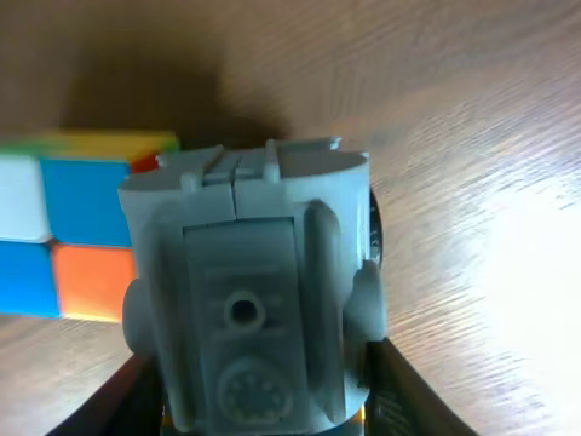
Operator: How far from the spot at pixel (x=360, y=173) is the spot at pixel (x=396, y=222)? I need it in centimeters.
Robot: 9 cm.
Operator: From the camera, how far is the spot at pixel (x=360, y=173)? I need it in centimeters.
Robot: 7 cm.
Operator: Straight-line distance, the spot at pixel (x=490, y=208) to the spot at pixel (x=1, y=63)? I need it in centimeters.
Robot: 19 cm.
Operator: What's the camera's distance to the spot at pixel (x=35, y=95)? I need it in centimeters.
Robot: 14 cm.
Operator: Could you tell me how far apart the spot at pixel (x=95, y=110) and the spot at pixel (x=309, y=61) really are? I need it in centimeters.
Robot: 8 cm.
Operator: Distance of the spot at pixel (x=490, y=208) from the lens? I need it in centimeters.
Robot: 15 cm.
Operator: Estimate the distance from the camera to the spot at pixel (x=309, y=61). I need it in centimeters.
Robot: 14 cm.
